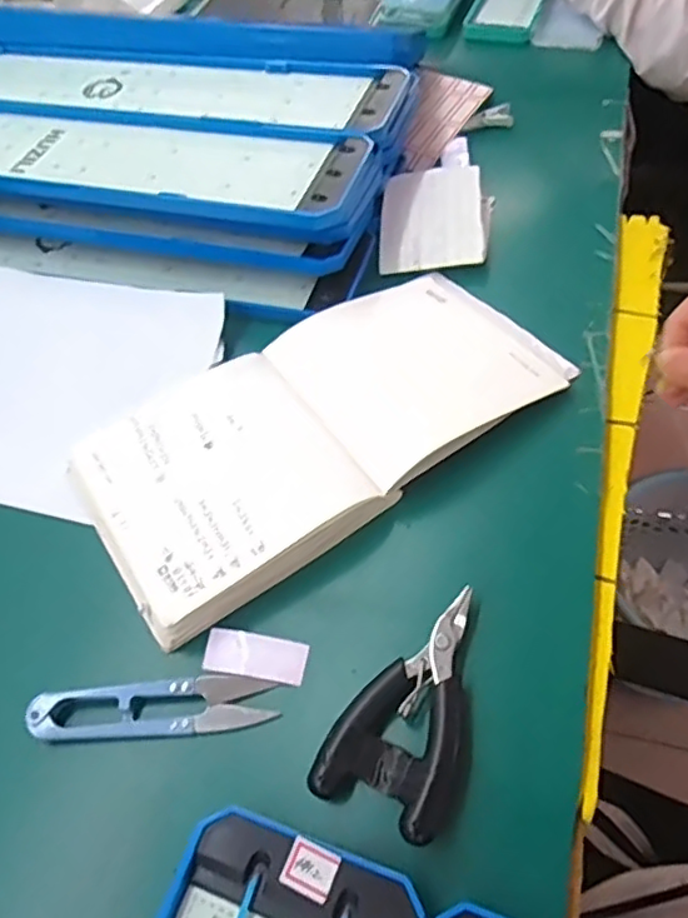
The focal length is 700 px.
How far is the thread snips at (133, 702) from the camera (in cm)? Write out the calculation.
Edges: (25, 712), (274, 688)
Physical span across the view ≈ 10.5 cm
Span in pixels = sqrt((274 - 25)^2 + (712 - 688)^2) = 250 px
Depth = focal length * physical span / span in pixels = 700 * 10.5 / 250 = 29.4 cm
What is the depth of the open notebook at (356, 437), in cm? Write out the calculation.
Edges: (114, 566), (505, 314)
Physical span across the view ≈ 24.2 cm
Span in pixels = sqrt((505 - 114)^2 + (566 - 314)^2) = 465 px
Depth = focal length * physical span / span in pixels = 700 * 24.2 / 465 = 36.4 cm
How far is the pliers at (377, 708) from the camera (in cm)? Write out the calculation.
Edges: (471, 588), (371, 788)
Physical span across the view ≈ 8.9 cm
Span in pixels = sqrt((471 - 371)^2 + (788 - 588)^2) = 224 px
Depth = focal length * physical span / span in pixels = 700 * 8.9 / 224 = 27.8 cm
